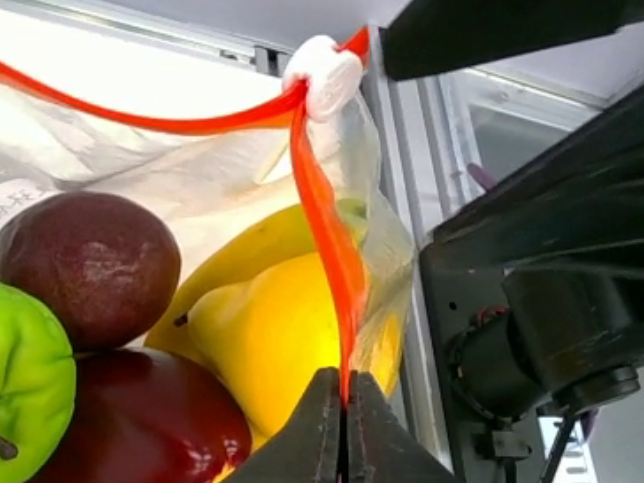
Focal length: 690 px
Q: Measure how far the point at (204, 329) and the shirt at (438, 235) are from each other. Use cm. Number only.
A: Shirt not found
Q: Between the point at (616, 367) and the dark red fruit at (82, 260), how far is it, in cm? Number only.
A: 26.0
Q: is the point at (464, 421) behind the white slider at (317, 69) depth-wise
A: Yes
